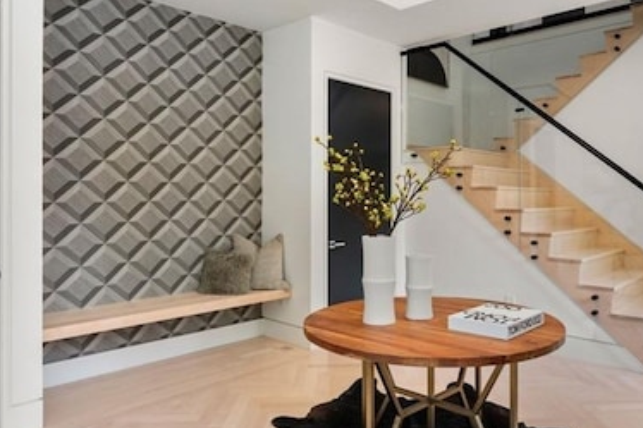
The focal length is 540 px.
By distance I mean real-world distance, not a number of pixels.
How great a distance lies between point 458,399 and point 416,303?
3.79 ft

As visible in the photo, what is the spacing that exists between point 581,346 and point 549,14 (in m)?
2.75

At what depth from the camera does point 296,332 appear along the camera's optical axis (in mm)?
4787

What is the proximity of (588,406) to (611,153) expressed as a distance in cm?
268

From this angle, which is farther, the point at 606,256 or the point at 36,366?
the point at 606,256

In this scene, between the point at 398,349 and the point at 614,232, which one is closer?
the point at 398,349

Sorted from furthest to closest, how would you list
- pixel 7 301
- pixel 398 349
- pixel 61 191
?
pixel 61 191 > pixel 7 301 > pixel 398 349

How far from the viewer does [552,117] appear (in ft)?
15.9

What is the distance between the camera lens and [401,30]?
16.3ft

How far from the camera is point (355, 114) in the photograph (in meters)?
5.03

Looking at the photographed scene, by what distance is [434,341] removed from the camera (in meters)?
2.00

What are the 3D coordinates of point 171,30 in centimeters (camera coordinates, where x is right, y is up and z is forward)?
(-118, 147, 454)

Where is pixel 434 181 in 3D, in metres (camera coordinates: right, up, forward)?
(1.13, 0.32, 5.29)

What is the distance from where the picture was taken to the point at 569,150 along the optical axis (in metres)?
4.51

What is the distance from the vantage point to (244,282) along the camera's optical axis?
453 cm

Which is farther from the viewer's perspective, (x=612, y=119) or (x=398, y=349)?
(x=612, y=119)

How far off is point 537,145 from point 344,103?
1.77 m

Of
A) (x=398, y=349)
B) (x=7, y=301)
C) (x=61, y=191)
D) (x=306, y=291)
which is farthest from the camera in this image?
(x=306, y=291)

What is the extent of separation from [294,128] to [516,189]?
6.67 feet

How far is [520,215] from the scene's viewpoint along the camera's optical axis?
4.54m

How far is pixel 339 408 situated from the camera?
10.6 ft

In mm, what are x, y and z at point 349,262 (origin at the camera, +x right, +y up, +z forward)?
(280, -449, 4992)

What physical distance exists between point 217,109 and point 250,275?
4.79 ft
